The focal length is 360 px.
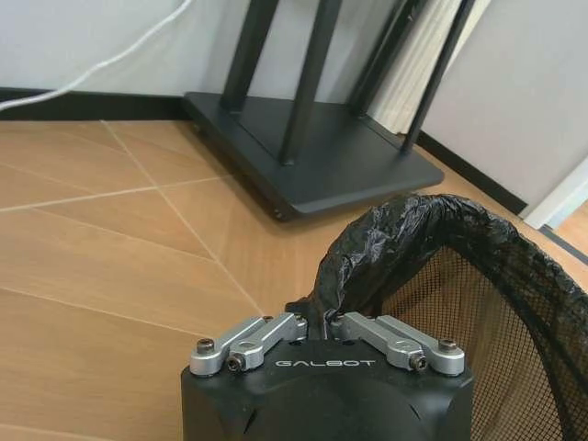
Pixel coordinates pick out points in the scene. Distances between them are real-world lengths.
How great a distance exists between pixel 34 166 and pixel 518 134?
1470 mm

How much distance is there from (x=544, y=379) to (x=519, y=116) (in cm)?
135.8

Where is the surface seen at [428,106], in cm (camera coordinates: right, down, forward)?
(38.9, -34.5, 104.6)

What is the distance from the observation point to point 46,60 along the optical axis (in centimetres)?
62.6

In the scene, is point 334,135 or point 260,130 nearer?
point 260,130

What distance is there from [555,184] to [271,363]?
1491 mm

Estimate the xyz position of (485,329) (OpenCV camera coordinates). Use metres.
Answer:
(0.136, 0.074, 0.256)

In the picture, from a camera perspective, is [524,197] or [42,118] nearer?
[42,118]

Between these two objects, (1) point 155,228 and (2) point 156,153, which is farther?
(2) point 156,153

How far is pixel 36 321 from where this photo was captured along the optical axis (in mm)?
411

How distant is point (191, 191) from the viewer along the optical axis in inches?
27.63

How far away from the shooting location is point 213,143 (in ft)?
2.86

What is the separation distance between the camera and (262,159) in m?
0.72

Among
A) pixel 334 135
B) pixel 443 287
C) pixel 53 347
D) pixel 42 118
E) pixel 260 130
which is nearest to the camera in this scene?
pixel 443 287

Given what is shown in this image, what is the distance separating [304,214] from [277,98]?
1.702ft

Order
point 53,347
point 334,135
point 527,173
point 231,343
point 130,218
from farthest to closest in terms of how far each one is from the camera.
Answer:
point 527,173, point 334,135, point 130,218, point 53,347, point 231,343

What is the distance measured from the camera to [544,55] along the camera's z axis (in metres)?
1.22

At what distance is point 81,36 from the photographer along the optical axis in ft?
2.08

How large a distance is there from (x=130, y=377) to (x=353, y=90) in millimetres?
1188

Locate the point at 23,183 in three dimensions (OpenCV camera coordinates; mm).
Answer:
(-415, -64, 553)

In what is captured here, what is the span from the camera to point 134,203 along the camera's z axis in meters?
0.62

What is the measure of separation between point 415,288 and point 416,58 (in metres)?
1.11

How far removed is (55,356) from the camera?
0.39 meters
